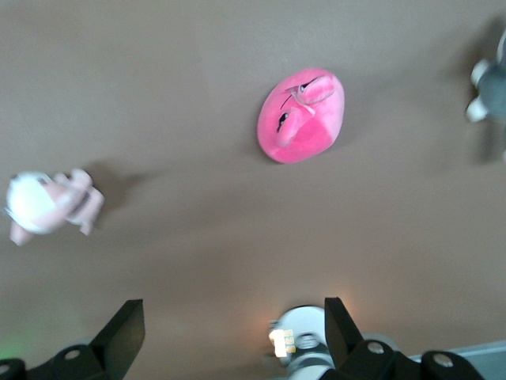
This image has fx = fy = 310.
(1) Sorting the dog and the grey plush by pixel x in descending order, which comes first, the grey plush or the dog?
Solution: the grey plush
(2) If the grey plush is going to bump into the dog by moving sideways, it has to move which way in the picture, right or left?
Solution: left
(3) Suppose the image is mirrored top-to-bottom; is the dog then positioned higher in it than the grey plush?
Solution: yes
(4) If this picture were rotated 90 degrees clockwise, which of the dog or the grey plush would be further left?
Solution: the dog
